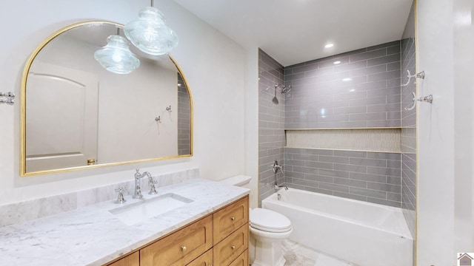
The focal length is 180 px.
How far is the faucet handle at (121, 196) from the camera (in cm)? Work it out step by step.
Endpoints: (120, 186), (120, 203)
Actual span ≈ 11.1 cm
Span in pixels = 203 − 186 = 17 px
Depth = focal length × actual span / span in pixels = 180 × 11.1 / 17 = 117.5 cm
